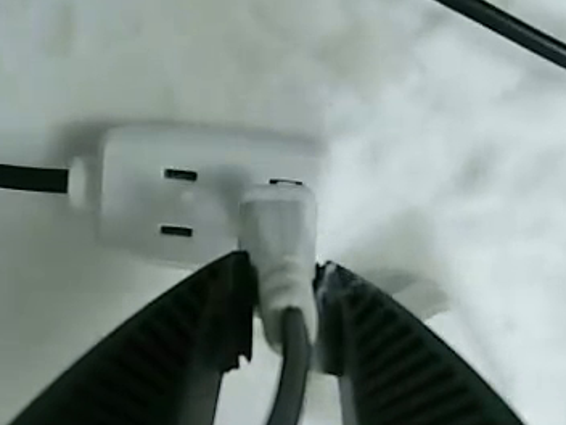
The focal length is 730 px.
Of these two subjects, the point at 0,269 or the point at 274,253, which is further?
the point at 0,269

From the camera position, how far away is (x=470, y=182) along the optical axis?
170 mm

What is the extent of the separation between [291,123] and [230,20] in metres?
0.03

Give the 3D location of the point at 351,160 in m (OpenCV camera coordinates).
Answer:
(0.016, -0.012, 0.170)

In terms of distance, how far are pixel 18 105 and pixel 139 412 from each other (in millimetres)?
100

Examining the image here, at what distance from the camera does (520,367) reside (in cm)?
17.6

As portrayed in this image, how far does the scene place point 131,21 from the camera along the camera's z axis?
168mm

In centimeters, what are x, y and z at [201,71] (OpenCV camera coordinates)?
(-1.9, -3.3, 16.9)

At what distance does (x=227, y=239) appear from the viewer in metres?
0.16

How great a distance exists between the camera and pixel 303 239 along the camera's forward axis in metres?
0.13

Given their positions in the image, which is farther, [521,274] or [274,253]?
[521,274]

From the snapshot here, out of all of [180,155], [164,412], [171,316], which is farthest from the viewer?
[180,155]

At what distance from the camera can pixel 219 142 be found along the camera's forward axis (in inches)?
6.47

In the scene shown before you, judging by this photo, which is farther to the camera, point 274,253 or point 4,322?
point 4,322

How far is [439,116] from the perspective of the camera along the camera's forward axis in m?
0.17

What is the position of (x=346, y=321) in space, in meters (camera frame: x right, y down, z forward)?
(0.010, 0.018, 0.119)

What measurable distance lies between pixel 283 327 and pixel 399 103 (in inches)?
2.75

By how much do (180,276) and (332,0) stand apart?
73mm

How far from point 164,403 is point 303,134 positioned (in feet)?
0.28

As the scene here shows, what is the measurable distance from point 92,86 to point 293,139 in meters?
0.05

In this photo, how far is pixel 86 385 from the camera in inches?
3.94

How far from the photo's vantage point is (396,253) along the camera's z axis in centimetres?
17.3

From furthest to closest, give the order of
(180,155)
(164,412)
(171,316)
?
(180,155)
(171,316)
(164,412)
